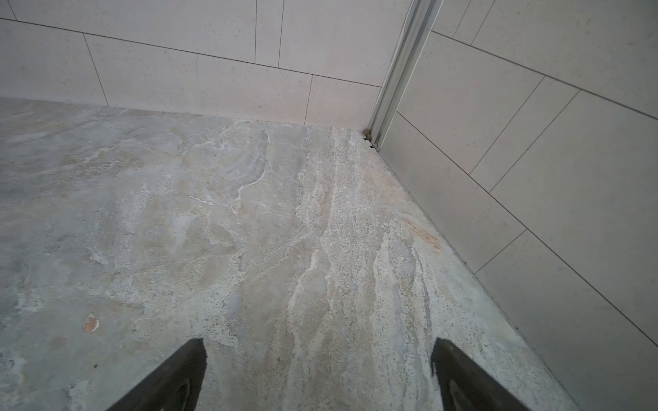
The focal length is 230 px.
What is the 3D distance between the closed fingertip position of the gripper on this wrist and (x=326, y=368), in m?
0.084

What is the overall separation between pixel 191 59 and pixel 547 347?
0.563 meters

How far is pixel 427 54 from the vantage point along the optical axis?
36.2 cm

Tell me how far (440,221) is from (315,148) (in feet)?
0.747

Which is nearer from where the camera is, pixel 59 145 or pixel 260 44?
pixel 59 145

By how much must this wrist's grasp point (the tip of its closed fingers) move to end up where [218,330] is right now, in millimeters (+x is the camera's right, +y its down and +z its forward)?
(-71, 25, 71)

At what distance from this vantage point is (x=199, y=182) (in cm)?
26.8

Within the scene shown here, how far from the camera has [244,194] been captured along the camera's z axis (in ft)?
0.881

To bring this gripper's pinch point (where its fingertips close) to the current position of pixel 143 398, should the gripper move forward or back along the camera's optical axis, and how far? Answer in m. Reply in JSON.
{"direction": "back", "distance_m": 0.031}

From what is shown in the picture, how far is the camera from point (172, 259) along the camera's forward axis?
195 mm

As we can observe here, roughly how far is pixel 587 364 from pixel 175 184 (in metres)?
0.448

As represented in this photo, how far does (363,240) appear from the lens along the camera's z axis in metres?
0.258

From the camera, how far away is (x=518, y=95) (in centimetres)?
25.7

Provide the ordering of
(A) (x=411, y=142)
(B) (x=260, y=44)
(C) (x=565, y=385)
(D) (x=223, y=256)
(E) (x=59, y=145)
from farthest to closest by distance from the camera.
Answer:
(A) (x=411, y=142), (B) (x=260, y=44), (E) (x=59, y=145), (C) (x=565, y=385), (D) (x=223, y=256)

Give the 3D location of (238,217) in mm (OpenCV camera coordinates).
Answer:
(-84, -1, 242)

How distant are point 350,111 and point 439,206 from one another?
238 mm

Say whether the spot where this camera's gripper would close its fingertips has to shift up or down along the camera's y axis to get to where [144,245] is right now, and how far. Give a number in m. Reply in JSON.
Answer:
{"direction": "up", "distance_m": 0.029}

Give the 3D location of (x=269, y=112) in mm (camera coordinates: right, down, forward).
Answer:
(-88, -176, 411)

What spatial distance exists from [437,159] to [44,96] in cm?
56.5

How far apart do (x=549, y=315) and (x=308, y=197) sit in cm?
28.7

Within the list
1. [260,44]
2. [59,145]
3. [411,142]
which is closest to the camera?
[59,145]

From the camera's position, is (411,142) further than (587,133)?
Yes

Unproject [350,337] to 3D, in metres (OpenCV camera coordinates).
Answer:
(0.025, 0.088, 0.181)

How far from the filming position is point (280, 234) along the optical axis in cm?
23.8

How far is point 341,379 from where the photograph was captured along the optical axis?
16.0cm

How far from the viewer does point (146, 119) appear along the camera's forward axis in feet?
1.118

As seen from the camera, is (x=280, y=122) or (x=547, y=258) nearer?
(x=547, y=258)
